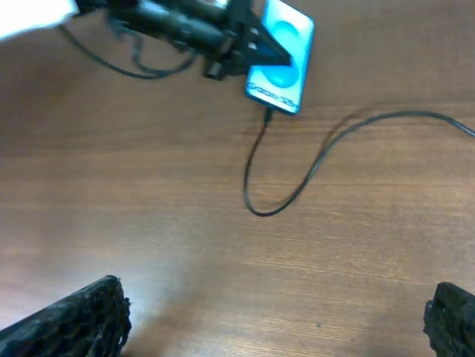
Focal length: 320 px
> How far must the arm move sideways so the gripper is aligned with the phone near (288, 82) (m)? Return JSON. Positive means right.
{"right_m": 0.008}
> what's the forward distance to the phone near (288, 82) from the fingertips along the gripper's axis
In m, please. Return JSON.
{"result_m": 0.358}
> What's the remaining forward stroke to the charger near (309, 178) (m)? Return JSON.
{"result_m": 0.299}
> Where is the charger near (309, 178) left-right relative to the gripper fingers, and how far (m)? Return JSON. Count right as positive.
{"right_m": 0.035}
